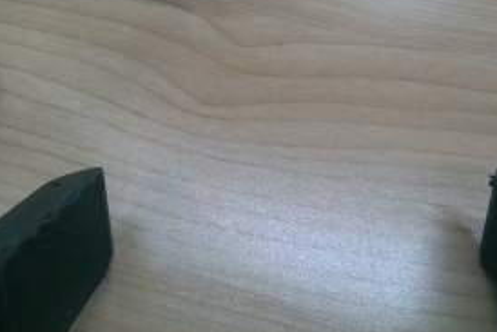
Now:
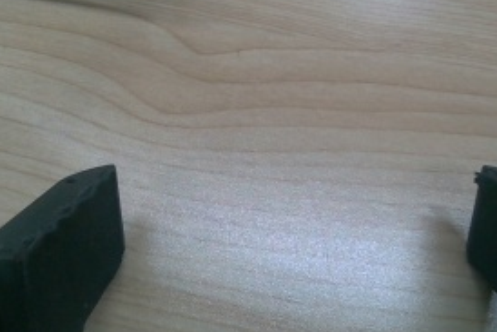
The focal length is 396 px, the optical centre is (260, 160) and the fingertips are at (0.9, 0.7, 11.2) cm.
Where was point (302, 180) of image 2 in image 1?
[345, 176]
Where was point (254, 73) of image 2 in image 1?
[296, 67]
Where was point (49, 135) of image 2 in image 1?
[90, 122]
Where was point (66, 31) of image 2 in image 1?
[105, 19]
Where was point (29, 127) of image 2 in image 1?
[70, 114]
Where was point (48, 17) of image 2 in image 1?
[87, 4]
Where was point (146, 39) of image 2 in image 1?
[186, 29]
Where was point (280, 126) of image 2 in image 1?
[322, 121]
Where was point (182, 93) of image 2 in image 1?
[223, 85]
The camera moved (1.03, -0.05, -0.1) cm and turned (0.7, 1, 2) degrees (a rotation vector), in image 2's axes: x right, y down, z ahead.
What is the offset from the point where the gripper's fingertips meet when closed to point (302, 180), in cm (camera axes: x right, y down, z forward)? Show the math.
In image 1: (345, 176)
Lens distortion: small
Corrected for the turn = (345, 176) rotated by (-0.7, -1, -2) degrees = (338, 178)
Parallax in x = 338 - 302 = 36 px
Pixels from centre = 338 - 260 = 78 px
Depth = (focal length * move right - pixels from centre * move ahead) / parallax = (396 * 1.03 - 78 * (-0.1)) / 36 = (407.88 - (-7.8)) / 36 = 415.68 / 36 = 11.5 cm
Right of the camera = (x - centre x) * depth / focal length = (302 - 260) * 11.5 / 396 = 1.2 cm
Down from the camera = (y - centre y) * depth / focal length = (180 - 160) * 11.5 / 396 = 0.6 cm
From the fingertips = (right, down, depth) - fingertips = (1.2, 0.6, 11.5) - (0.9, 0.7, 11.2) = (0.3, -0.1, 0.3) cm
Is that point where the fingertips would close? yes
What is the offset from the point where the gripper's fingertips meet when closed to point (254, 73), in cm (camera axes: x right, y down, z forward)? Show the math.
In image 1: (296, 67)
Lens distortion: small
Corrected for the turn = (296, 67) rotated by (-0.7, -1, -2) degrees = (286, 71)
Parallax in x = 286 - 254 = 32 px
Pixels from centre = 286 - 260 = 26 px
Depth = (focal length * move right - pixels from centre * move ahead) / parallax = (396 * 1.03 - 26 * (-0.1)) / 32 = (407.88 - (-2.6)) / 32 = 410.48 / 32 = 12.8 cm
Right of the camera = (x - centre x) * depth / focal length = (254 - 260) * 12.8 / 396 = -0.2 cm
Down from the camera = (y - centre y) * depth / focal length = (73 - 160) * 12.8 / 396 = -2.8 cm
From the fingertips = (right, down, depth) - fingertips = (-0.2, -2.8, 12.8) - (0.9, 0.7, 11.2) = (-1.1, -3.5, 1.6) cm
Is that point where the fingertips would close? no
